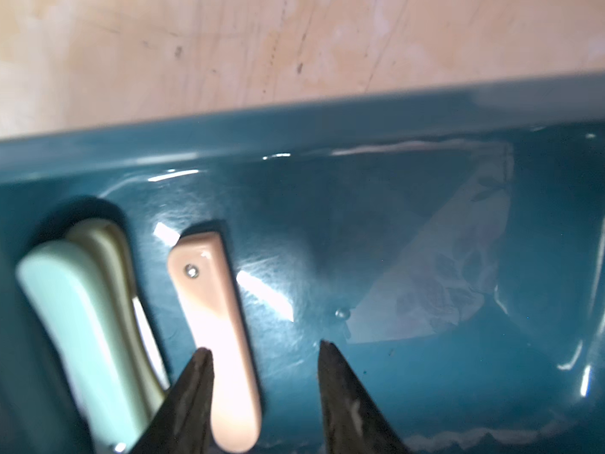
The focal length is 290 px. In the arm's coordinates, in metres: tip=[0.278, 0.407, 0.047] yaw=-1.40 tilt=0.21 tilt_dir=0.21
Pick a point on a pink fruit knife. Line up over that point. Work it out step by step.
Pink fruit knife: pixel (219, 329)
Spot straight below the gripper: (270, 313)
Error right in the picture ≈ -0.019 m
Error up in the picture ≈ 0.001 m
Picture right, in the arm's axes = (cos(yaw), sin(yaw)) = (cos(-1.40), sin(-1.40)) = (0.170, -0.985)
Picture up, in the arm's axes = (-sin(yaw), cos(yaw)) = (0.985, 0.170)
Move = error right * picture right + error up * picture up = -0.019 * (0.170, -0.985) + 0.001 * (0.985, 0.170) = (-0.002, 0.019) m
New position = tip + move = (0.278, 0.407) + (-0.002, 0.019) = (0.276, 0.426) m
Distance to move = sqrt((-0.002)^2 + 0.019^2) = 0.019 m
Lined up before the move (within 0.02 m)? 0.019 < 0.02, so yes
